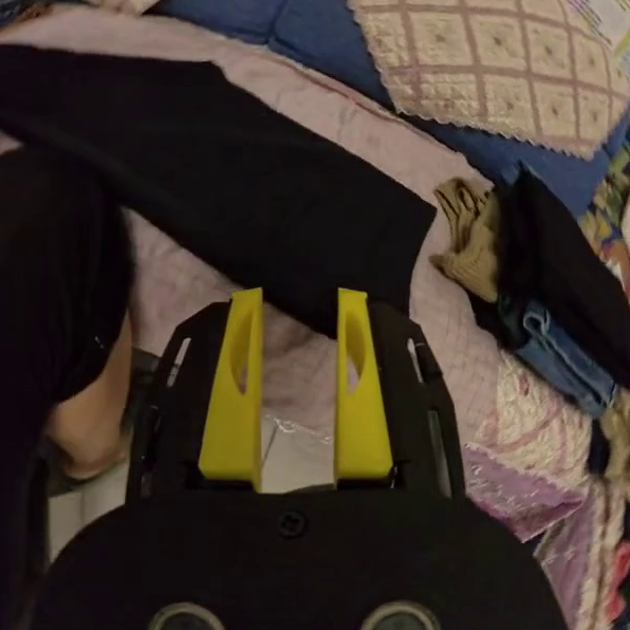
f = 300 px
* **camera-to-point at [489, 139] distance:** 587 millimetres
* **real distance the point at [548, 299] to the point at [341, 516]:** 380 millimetres
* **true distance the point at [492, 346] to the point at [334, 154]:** 346 millimetres
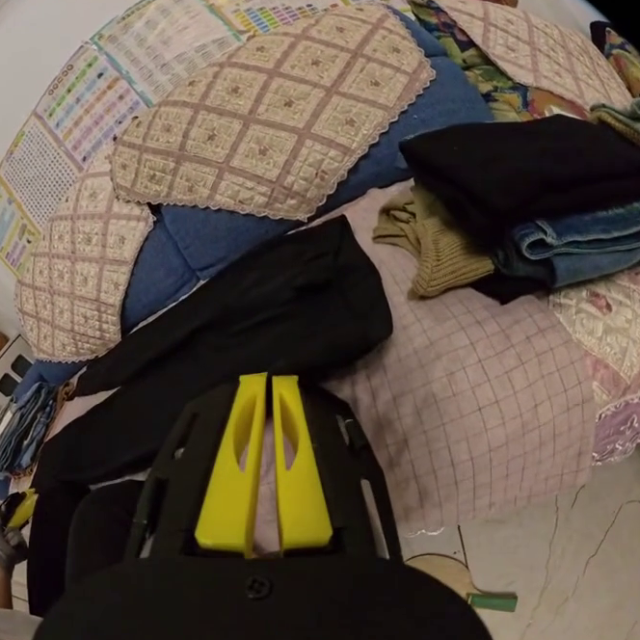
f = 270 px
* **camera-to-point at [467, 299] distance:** 302 millimetres
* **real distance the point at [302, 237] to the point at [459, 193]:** 394 millimetres
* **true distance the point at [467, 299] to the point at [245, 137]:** 680 millimetres
